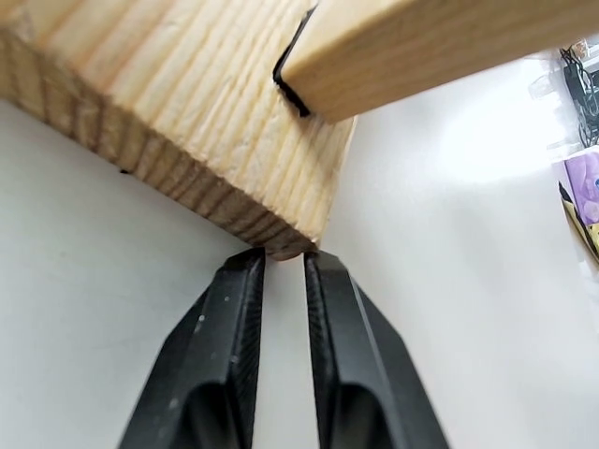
**Question:** Camera-to-spot at pixel <213, 164> range?
a. 0.07 m
b. 0.14 m
**Answer:** a

**Question:** What distance is the spot at pixel <65, 338> from the camera at?
a. 0.09 m
b. 0.07 m
**Answer:** b

**Question:** camera to the spot at pixel <179, 298> distance pls
a. 0.08 m
b. 0.20 m
c. 0.13 m
d. 0.33 m
**Answer:** a

**Question:** Give the depth of the spot at pixel <266, 206> relative to the camera.
a. 0.07 m
b. 0.32 m
c. 0.15 m
d. 0.03 m
**Answer:** a

